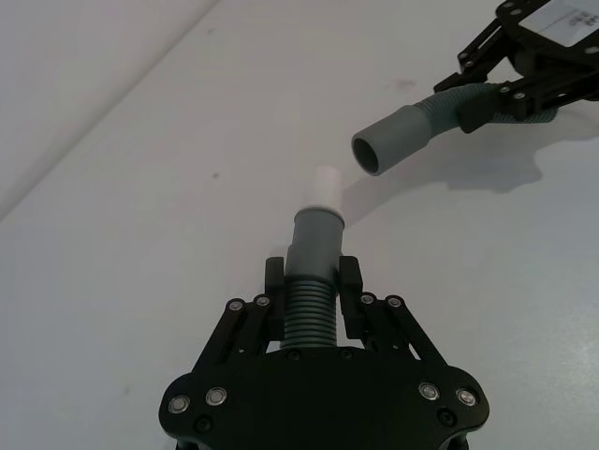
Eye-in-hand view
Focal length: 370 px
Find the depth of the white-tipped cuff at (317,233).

16.4 centimetres.

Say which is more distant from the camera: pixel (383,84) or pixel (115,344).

Pixel (383,84).

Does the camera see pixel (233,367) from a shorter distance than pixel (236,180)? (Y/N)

Y.

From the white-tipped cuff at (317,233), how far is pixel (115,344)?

10.1 centimetres.

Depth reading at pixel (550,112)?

20.2 centimetres.

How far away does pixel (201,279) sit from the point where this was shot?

18.4 centimetres.

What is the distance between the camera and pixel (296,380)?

9.6 centimetres.

